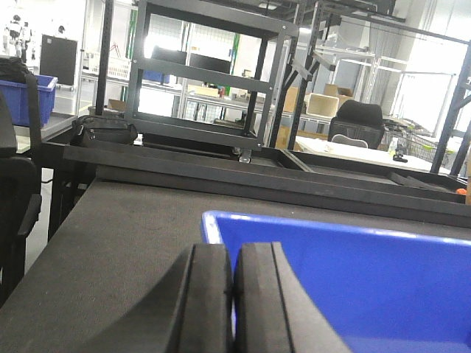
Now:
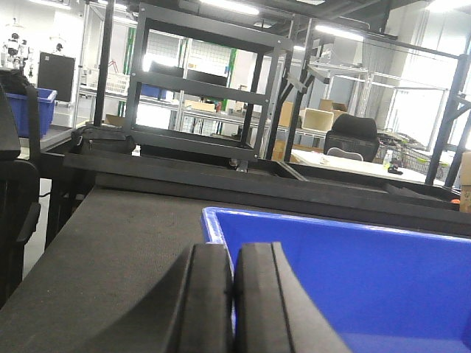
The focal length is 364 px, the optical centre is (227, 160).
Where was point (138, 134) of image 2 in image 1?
[141, 122]
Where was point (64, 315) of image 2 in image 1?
[62, 319]
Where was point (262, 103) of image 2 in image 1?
[266, 91]
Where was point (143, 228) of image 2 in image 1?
[144, 224]
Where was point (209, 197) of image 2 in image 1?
[211, 190]
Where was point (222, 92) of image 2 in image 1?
[226, 79]
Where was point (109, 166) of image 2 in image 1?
[110, 159]
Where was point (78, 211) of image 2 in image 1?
[78, 206]
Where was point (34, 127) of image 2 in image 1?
[34, 116]
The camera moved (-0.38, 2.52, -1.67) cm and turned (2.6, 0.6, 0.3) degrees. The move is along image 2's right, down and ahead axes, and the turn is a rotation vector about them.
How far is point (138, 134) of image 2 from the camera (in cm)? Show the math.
In image 1: (141, 122)
Lens distortion: small
With the camera's turn undone = (141, 122) rotated by (-2.6, -0.6, -0.3) degrees = (137, 139)
Disparity in y = 139 − 134 = 5 px, too small to triangulate
Depth by eye ≈ 179.8 cm
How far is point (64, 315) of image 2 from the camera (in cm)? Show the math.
In image 1: (62, 319)
Lens distortion: small
With the camera's turn undone = (62, 319) rotated by (-2.6, -0.6, -0.3) degrees = (55, 341)
Disparity in y = 341 − 315 = 26 px
Pixels from centre = 341 − 160 = 181 px
Depth = (focal length × move down − pixels from centre × move ahead) / disparity = (364 × 2.52 − 181 × (-1.67)) / 26 = (917.28 − (-302.27)) / 26 = 1219.55 / 26 = 46.9 cm
